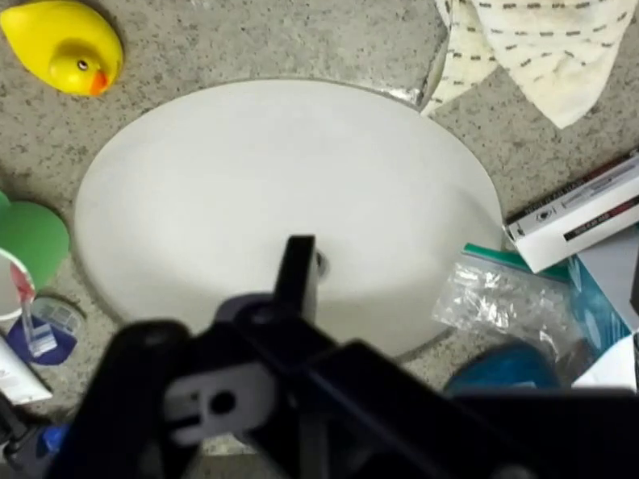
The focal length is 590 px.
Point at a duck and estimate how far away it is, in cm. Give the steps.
Location: (62, 38)
Endpoints: (37, 77), (86, 5)
Size in the image = sqrt((86 - 37)**2 + (77 - 5)**2) = 87 px
Real size ~ 7.0 cm
Distance = focal length * real size / size in the image = 590 * 7.0 / 87 = 47.5 cm
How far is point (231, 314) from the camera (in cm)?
11.6
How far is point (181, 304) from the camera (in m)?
0.66
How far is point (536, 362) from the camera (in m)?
0.64
